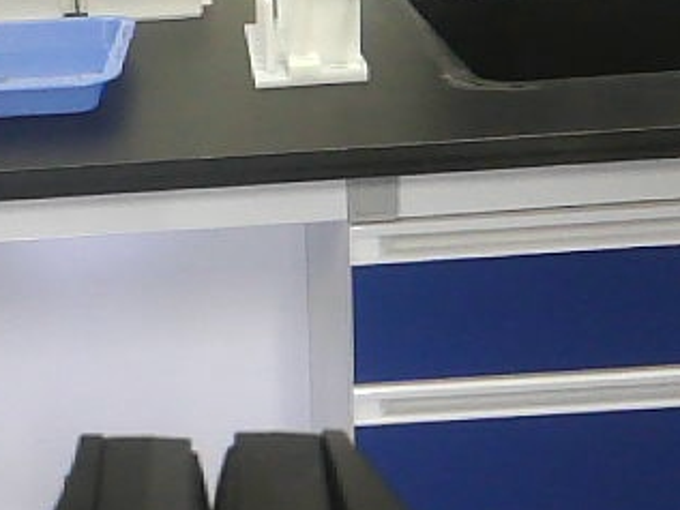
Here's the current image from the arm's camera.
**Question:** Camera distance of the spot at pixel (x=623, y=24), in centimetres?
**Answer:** 128.3 cm

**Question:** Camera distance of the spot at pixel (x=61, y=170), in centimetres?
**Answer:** 75.5 cm

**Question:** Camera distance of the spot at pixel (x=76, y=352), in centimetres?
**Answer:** 121.4 cm

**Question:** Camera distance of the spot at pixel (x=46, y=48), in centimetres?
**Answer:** 105.5 cm

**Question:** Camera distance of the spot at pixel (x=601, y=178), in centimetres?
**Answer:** 81.8 cm

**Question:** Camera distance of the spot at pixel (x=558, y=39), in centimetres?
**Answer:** 128.3 cm

